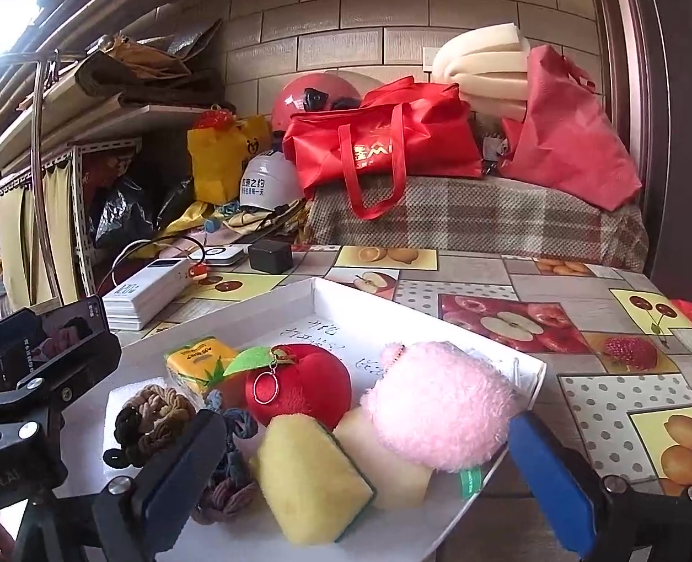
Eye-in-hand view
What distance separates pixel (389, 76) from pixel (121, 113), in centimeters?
74.4
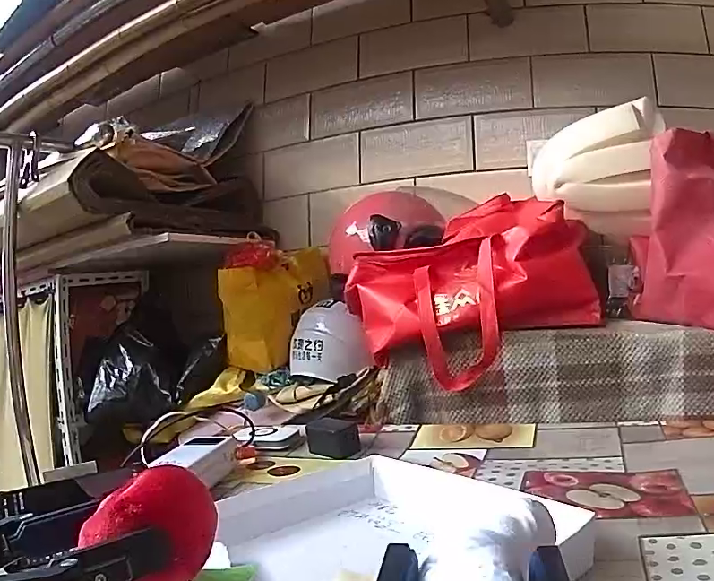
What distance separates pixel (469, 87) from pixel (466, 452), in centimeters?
89.7
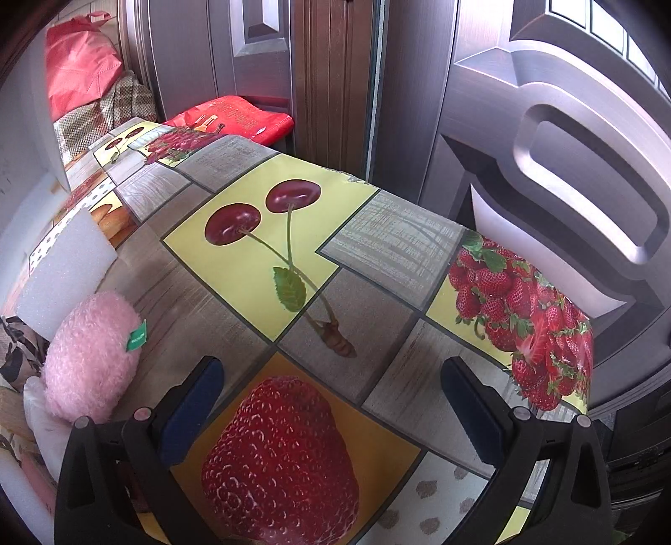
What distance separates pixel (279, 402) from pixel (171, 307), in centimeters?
8.2
